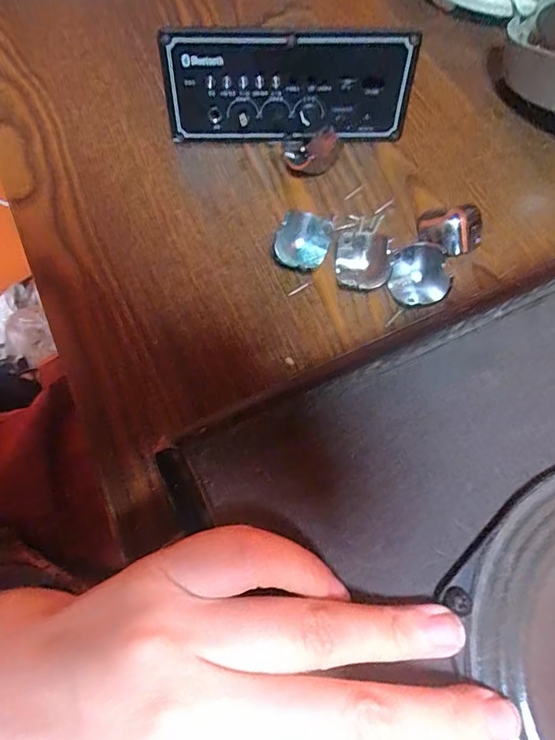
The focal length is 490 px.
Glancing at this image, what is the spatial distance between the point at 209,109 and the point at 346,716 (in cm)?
30.1

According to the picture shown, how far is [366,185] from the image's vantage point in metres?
0.31

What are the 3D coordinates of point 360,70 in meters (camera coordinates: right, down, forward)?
(0.048, -0.173, 0.286)

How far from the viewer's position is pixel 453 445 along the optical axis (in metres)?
0.16

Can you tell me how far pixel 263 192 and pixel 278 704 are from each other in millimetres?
268

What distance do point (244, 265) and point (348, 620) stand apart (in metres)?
0.21

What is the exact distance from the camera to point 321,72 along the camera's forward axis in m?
0.28

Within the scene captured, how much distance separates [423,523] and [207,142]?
0.26 m

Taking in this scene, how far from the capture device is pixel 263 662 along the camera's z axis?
4.69 inches

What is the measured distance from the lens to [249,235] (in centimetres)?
29.5

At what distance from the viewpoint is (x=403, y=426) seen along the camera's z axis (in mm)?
164

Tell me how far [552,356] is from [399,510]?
0.08 m

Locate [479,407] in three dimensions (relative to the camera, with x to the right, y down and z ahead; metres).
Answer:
(0.069, 0.013, 0.168)

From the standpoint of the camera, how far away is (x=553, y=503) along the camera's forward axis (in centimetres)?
15.5

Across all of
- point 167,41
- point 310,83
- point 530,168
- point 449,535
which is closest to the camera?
point 449,535

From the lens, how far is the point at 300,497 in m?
0.15

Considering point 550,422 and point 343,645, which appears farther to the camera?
point 550,422

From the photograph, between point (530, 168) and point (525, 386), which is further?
point (530, 168)

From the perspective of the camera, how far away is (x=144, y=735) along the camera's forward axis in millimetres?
108

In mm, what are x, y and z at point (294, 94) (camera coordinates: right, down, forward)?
(10, -162, 291)

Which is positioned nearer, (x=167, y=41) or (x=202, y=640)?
(x=202, y=640)

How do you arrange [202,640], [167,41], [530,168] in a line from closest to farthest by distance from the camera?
[202,640], [167,41], [530,168]

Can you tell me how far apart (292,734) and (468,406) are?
0.11 m
